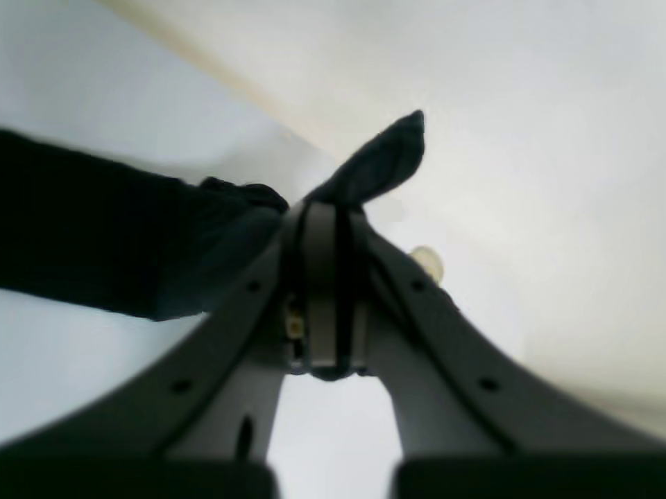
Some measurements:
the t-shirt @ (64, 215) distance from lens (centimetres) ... 40.1
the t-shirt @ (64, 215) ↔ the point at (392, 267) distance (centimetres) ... 43.1
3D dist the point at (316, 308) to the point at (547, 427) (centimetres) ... 5.9
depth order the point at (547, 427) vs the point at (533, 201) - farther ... point at (533, 201)
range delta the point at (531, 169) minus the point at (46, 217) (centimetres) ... 16.7
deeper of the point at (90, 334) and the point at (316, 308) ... point at (90, 334)
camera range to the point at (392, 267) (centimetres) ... 9.0
